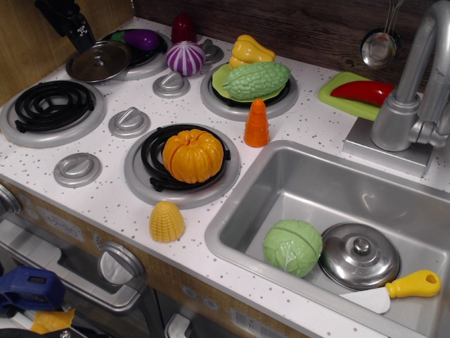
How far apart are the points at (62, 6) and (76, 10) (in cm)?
2.4
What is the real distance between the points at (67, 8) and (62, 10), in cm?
0.7
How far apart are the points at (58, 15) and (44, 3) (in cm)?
2.4
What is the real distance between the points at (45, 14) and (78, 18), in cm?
7.9
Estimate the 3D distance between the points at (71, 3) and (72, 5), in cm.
0.6
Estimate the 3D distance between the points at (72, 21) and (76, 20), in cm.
0.7
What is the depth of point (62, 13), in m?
0.502
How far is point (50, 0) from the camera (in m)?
0.503
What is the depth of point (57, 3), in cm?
51.1
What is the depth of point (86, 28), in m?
0.517
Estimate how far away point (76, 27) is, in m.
0.515
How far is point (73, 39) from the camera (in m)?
0.529
